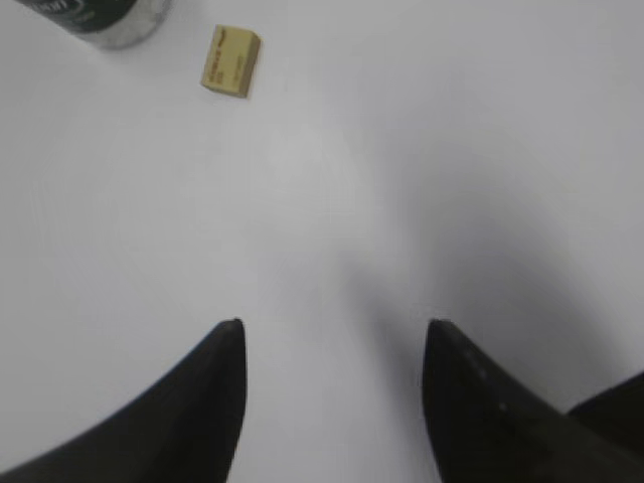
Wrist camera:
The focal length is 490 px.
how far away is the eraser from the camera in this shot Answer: 23.4 cm.
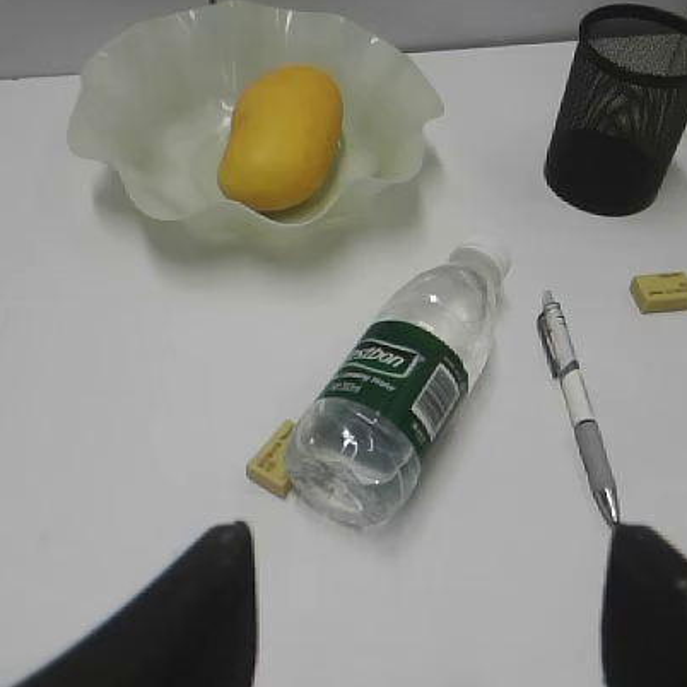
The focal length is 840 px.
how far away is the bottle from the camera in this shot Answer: 35.6 cm.
